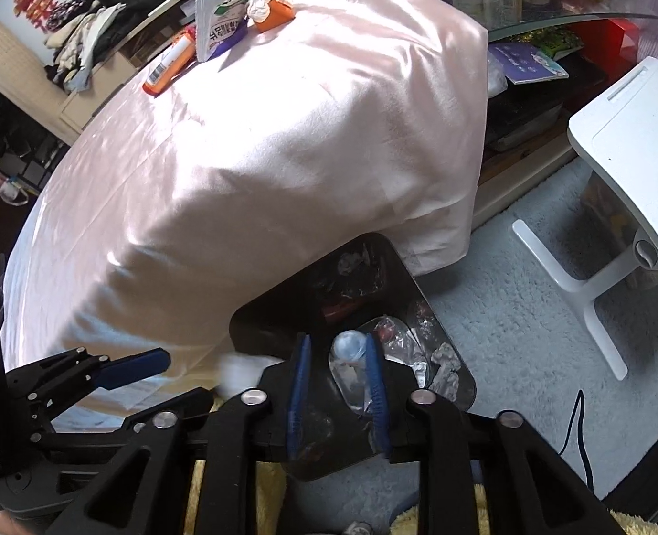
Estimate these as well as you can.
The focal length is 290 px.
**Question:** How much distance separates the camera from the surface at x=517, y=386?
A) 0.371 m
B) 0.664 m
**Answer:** A)

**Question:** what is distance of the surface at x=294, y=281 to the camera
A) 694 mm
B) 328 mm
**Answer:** B)

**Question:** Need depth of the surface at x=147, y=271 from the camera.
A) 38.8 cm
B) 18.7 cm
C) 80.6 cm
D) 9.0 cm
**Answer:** B)

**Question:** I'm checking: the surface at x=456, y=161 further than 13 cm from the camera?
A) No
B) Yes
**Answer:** B)

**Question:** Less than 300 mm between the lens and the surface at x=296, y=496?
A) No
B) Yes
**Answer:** A)

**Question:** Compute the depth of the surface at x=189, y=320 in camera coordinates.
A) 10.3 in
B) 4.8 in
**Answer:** A)

